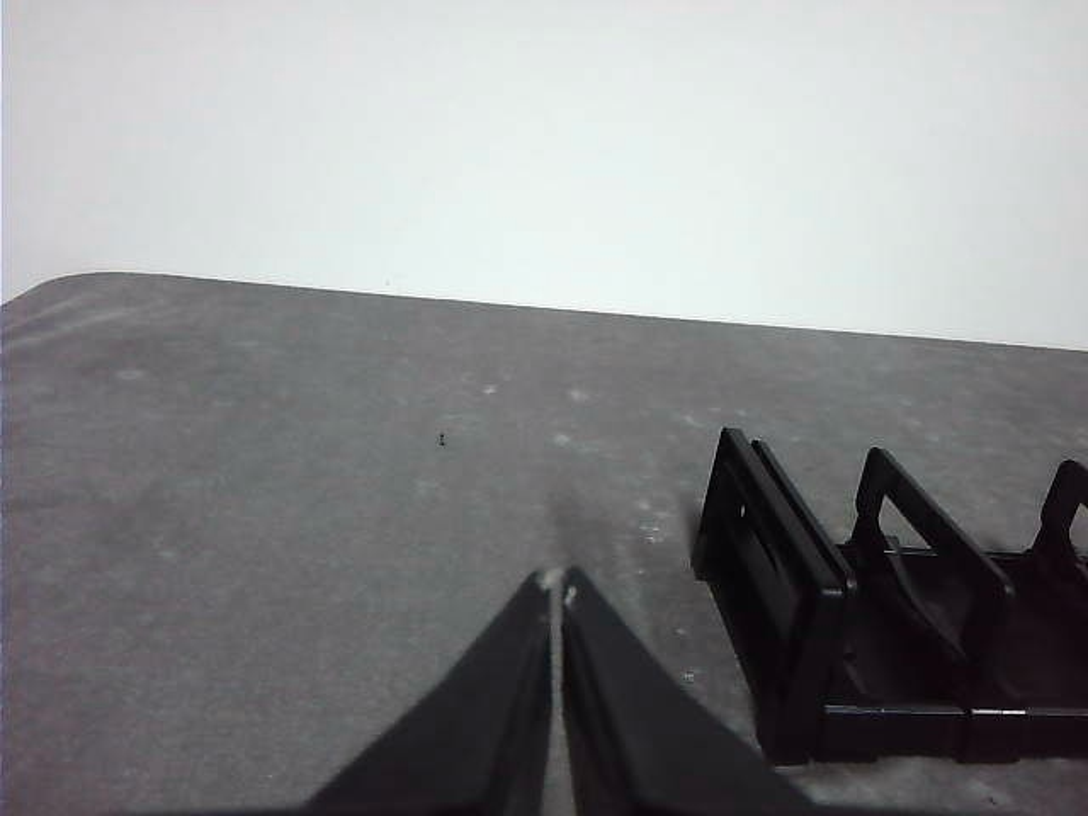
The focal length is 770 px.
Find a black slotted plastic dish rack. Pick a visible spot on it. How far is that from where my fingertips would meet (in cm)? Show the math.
Where the fingertips would meet: at (563, 594), depth ≈ 12.3 cm
Black slotted plastic dish rack: at (881, 646), depth ≈ 34.2 cm
Ahead = object depth - fingertip depth = 34.2 - 12.3 = 21.9 cm
Right of the fingertips ≈ 14.2 cm
Down from the fingertips ≈ 7.5 cm
Straight-line distance = √(ahead² + right² + down²) = √(21.9² + 14.2² + 7.5²) = 27.2 cm
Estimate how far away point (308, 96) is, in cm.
64.2
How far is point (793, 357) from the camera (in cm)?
67.8
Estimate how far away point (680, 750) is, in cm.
7.4
